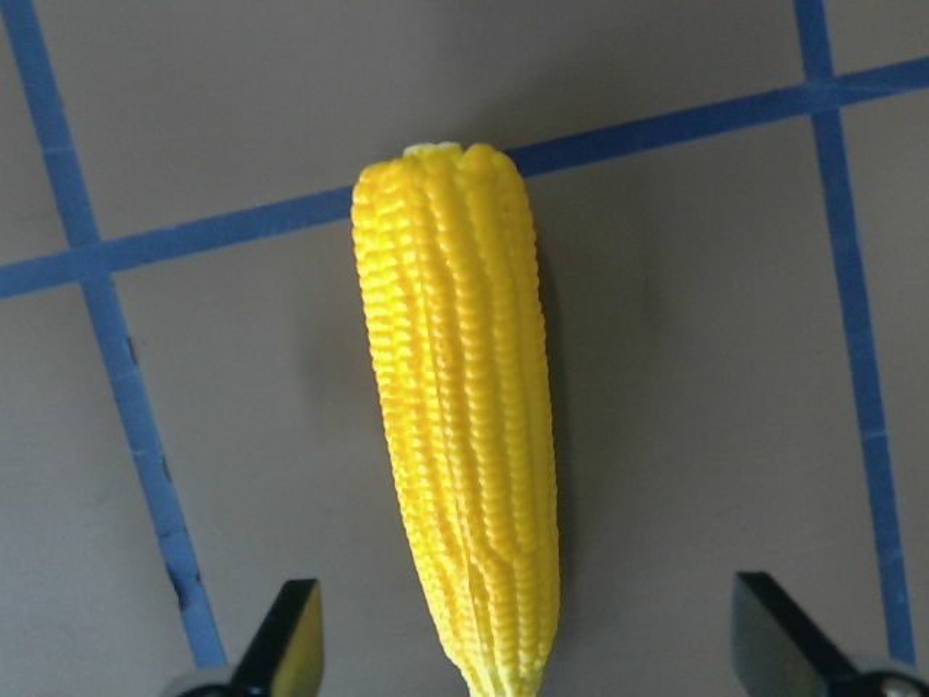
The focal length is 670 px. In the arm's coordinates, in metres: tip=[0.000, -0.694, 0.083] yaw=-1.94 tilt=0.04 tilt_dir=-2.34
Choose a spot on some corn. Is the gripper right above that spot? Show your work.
Corn: at (443, 233)
Where the gripper would land: (506, 533)
Error right in the picture ≈ -0.017 m
Error up in the picture ≈ 0.087 m
Picture right, in the arm's axes = (cos(yaw), sin(yaw)) = (cos(-1.94), sin(-1.94)) = (-0.361, -0.933)
Picture up, in the arm's axes = (-sin(yaw), cos(yaw)) = (0.933, -0.361)
Move = error right * picture right + error up * picture up = -0.017 * (-0.361, -0.933) + 0.087 * (0.933, -0.361) = (0.087, -0.016) m
Goal = tip + move = (0.000, -0.694) + (0.087, -0.016) = (0.087, -0.710) m
Length of the move = sqrt(0.087^2 + (-0.016)^2) = 0.088 m
Lined up (within 0.02 m)? 0.088 >= 0.02, so no
